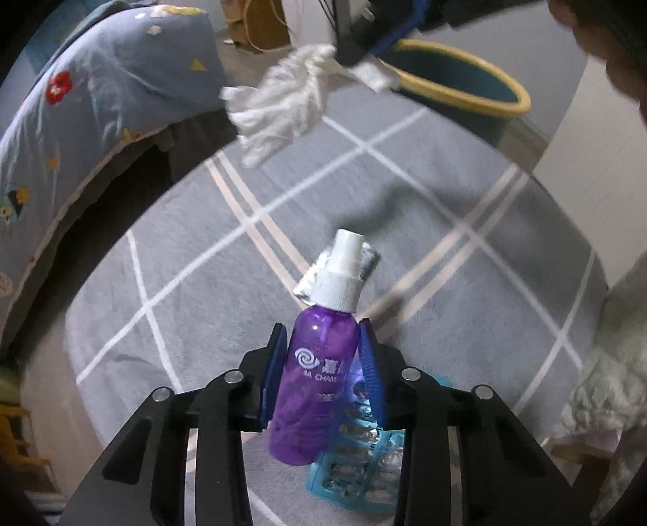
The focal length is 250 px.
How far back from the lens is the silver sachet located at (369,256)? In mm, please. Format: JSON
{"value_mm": 167}
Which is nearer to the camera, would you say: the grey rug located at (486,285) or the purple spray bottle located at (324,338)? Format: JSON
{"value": "purple spray bottle"}
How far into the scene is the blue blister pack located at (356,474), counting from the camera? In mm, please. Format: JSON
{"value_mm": 109}
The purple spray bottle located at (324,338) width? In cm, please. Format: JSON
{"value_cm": 2.9}
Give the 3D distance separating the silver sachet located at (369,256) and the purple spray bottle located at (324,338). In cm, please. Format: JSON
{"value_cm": 8.2}
